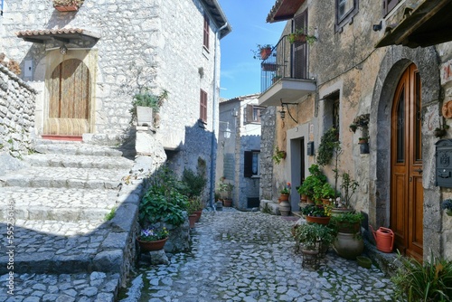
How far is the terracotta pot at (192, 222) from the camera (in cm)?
633.6
